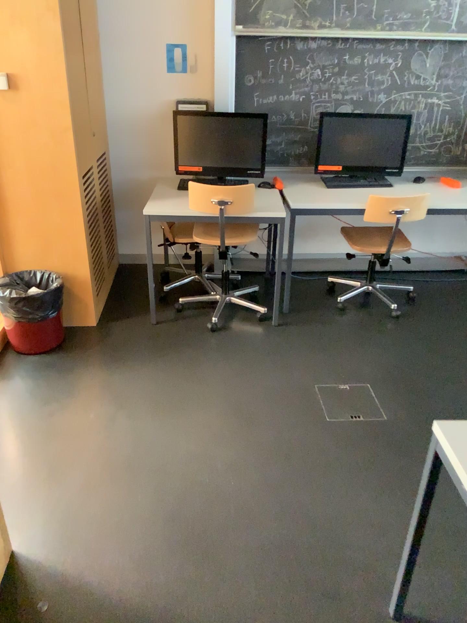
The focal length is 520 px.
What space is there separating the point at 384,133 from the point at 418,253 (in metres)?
1.16

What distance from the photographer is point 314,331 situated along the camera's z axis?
10.5 feet

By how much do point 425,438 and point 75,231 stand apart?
6.82 feet

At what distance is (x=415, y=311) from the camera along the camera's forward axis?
11.4ft

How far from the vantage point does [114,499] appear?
76.8 inches

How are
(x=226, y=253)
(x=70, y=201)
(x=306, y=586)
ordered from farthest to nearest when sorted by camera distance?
1. (x=226, y=253)
2. (x=70, y=201)
3. (x=306, y=586)

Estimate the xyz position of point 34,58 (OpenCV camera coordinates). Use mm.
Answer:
(-968, -1201, 2518)

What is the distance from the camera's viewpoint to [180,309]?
134 inches

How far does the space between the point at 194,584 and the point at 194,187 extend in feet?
6.65

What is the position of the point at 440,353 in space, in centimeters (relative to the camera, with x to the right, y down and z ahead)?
(120, 28, 297)

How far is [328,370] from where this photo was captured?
2.80 meters

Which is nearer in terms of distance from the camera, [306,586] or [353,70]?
[306,586]

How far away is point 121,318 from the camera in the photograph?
3264 millimetres

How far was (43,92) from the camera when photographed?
259 centimetres

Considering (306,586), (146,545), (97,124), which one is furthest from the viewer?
(97,124)

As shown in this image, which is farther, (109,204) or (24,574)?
(109,204)

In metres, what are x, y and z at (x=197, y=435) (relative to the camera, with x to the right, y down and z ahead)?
(-0.16, 0.58, 2.29)

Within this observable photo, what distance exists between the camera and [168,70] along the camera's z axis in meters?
3.52

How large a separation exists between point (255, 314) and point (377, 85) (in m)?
1.77

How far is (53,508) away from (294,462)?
96 cm

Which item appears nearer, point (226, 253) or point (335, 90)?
point (335, 90)

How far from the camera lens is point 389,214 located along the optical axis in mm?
3131

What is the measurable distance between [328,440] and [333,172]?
6.33 feet
